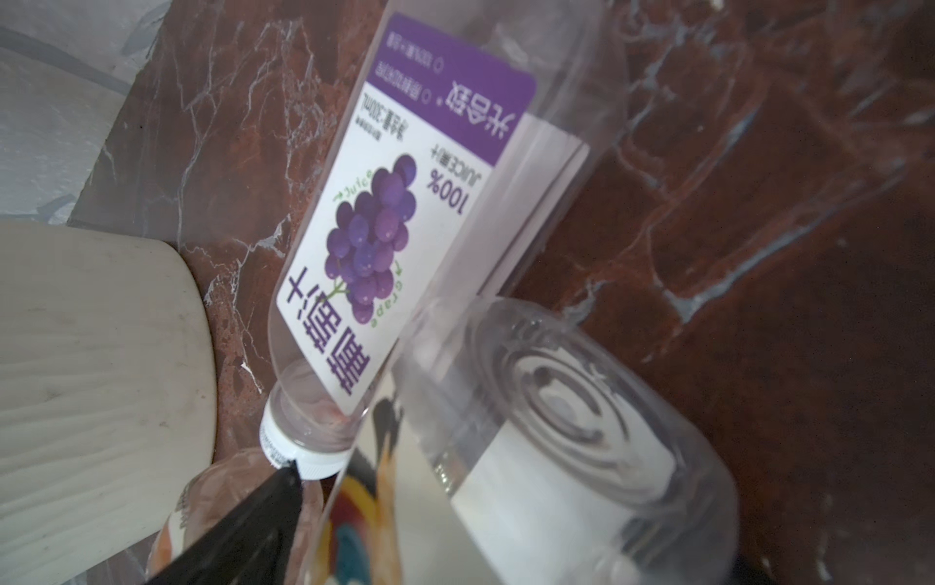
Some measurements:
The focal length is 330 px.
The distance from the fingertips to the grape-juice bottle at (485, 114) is 9 cm.
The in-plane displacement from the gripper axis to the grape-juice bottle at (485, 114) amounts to 1 cm right and 9 cm up.
